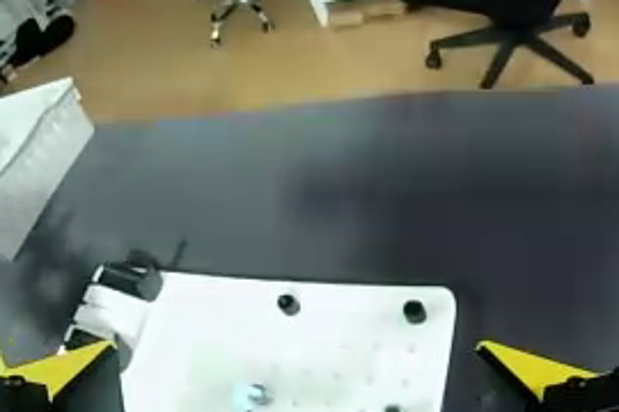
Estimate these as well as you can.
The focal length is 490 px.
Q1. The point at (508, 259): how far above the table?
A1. 0.0cm

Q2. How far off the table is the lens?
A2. 25.9cm

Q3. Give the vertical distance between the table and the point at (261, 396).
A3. 1.6cm

